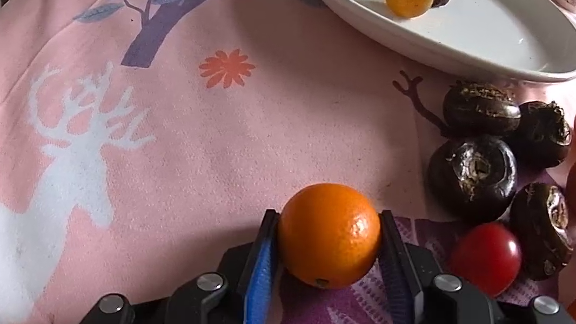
How much jaw opening does the orange at pixel (327, 225) require? (in cm) Tell me briefly.
Side to side, the width of the orange at pixel (327, 225) is about 3.4 cm.
Say the depth of the white plate. (in cm) Tell me briefly.
The white plate lies at roughly 25.9 cm from the camera.
